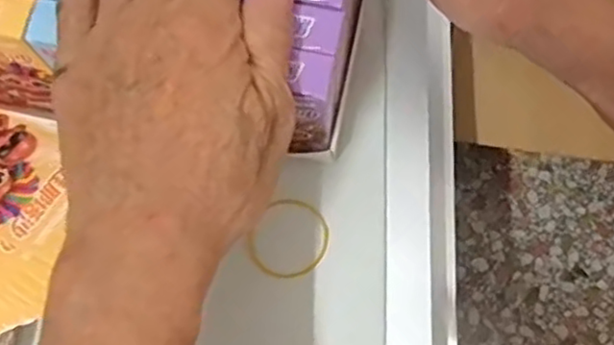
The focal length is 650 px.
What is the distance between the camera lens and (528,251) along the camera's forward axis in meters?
0.99

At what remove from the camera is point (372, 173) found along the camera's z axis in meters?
0.36

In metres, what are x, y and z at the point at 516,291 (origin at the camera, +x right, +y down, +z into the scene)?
(0.321, 0.183, 0.972)

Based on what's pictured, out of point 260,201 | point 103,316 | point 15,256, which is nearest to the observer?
point 103,316

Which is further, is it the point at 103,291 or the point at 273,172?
the point at 273,172

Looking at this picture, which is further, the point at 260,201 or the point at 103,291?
the point at 260,201

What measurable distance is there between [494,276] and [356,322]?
2.290 ft

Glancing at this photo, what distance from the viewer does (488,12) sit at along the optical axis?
0.892 feet

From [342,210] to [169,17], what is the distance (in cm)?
15.1

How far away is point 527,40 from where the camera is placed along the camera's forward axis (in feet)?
0.92

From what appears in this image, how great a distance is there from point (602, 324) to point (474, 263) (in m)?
0.21

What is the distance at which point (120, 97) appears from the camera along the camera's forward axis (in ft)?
0.81

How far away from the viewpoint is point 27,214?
34.1cm

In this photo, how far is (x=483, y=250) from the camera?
3.261 feet

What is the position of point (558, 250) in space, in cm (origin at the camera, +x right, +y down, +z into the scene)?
(39.4, 12.2, 98.7)

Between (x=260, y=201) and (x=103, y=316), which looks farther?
(x=260, y=201)

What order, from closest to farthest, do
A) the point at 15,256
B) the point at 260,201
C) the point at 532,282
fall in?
the point at 260,201 < the point at 15,256 < the point at 532,282

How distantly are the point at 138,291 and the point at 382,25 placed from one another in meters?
0.21

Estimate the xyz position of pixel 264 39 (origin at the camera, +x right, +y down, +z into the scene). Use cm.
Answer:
(-1.6, -5.1, 25.8)

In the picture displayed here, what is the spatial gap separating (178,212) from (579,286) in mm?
888

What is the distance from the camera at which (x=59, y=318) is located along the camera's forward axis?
222 mm

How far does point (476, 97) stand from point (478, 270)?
50.8 cm

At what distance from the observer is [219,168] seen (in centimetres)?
23.8
